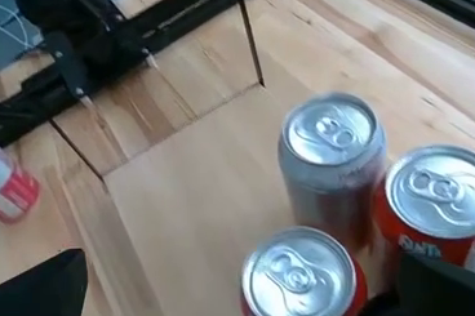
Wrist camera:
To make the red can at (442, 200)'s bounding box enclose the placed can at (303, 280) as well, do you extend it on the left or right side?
left
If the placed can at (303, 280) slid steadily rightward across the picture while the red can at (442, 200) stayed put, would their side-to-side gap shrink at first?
yes
